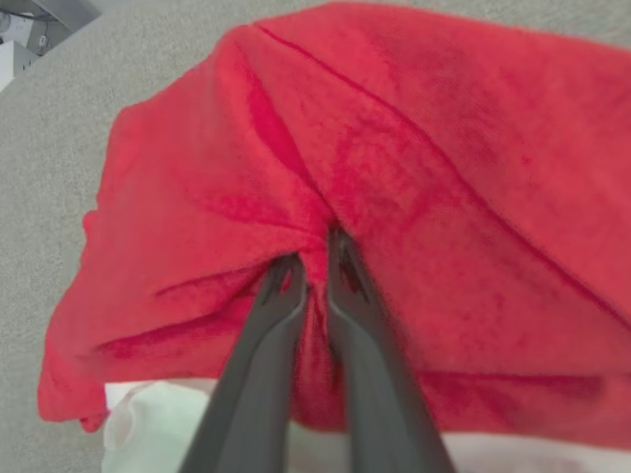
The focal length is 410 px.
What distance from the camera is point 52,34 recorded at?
2.380ft

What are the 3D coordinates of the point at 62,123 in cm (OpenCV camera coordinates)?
(-16.5, -7.4, 24.9)

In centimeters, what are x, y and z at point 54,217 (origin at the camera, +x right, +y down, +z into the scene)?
(-16.2, -1.2, 23.9)

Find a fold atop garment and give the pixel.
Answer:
[432, 180]

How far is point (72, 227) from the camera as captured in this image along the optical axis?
0.23 m

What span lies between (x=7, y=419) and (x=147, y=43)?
251 millimetres

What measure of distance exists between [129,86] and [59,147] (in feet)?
0.20

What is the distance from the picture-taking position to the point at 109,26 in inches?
10.25

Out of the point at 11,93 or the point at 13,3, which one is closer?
the point at 11,93

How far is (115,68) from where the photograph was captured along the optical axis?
24.4 centimetres

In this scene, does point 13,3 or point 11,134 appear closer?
point 11,134

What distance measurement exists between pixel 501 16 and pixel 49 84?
0.28 metres

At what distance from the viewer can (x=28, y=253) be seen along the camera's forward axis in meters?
0.24

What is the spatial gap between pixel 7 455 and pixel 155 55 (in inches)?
10.32

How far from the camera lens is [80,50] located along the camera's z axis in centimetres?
26.3

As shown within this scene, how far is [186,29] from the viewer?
0.767 feet

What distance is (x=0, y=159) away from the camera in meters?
0.27
